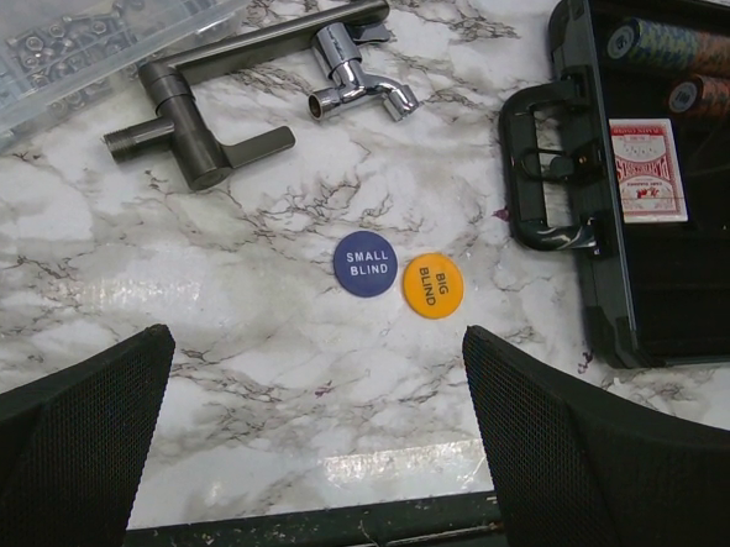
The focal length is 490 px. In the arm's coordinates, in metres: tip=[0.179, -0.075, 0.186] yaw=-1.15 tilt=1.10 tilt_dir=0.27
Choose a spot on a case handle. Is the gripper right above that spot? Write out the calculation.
Case handle: at (530, 229)
Where the gripper would land: (253, 357)
Error right in the image ~ 0.207 m
Error up in the image ~ 0.099 m
Image right, in the arm's axes = (cos(yaw), sin(yaw)) = (cos(-1.15), sin(-1.15)) = (0.408, -0.913)
Image up, in the arm's axes = (-sin(yaw), cos(yaw)) = (0.913, 0.408)
Move = error right * image right + error up * image up = 0.207 * (0.408, -0.913) + 0.099 * (0.913, 0.408) = (0.175, -0.149) m
Goal = tip + move = (0.179, -0.075) + (0.175, -0.149) = (0.354, -0.224) m
Distance to move = sqrt(0.175**2 + (-0.149)**2) = 0.230 m
Lined up (within 0.02 m)? 0.230 >= 0.02, so no
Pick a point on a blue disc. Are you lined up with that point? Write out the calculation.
Blue disc: at (366, 259)
Where the gripper would land: (253, 357)
Error right in the image ~ 0.077 m
Error up in the image ~ 0.070 m
Image right, in the arm's axes = (cos(yaw), sin(yaw)) = (cos(-1.15), sin(-1.15)) = (0.408, -0.913)
Image up, in the arm's axes = (-sin(yaw), cos(yaw)) = (0.913, 0.408)
Move = error right * image right + error up * image up = 0.077 * (0.408, -0.913) + 0.070 * (0.913, 0.408) = (0.095, -0.042) m
Goal = tip + move = (0.179, -0.075) + (0.095, -0.042) = (0.274, -0.117) m
Distance to move = sqrt(0.095**2 + (-0.042)**2) = 0.104 m
Lined up (within 0.02 m)? 0.104 >= 0.02, so no
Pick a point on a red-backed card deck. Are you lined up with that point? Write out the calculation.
Red-backed card deck: at (644, 142)
Where the gripper would land: (253, 357)
Error right in the image ~ 0.323 m
Error up in the image ~ 0.183 m
Image right, in the arm's axes = (cos(yaw), sin(yaw)) = (cos(-1.15), sin(-1.15)) = (0.408, -0.913)
Image up, in the arm's axes = (-sin(yaw), cos(yaw)) = (0.913, 0.408)
Move = error right * image right + error up * image up = 0.323 * (0.408, -0.913) + 0.183 * (0.913, 0.408) = (0.299, -0.220) m
Goal = tip + move = (0.179, -0.075) + (0.299, -0.220) = (0.478, -0.295) m
Distance to move = sqrt(0.299**2 + (-0.220)**2) = 0.371 m
Lined up (within 0.02 m)? 0.371 >= 0.02, so no
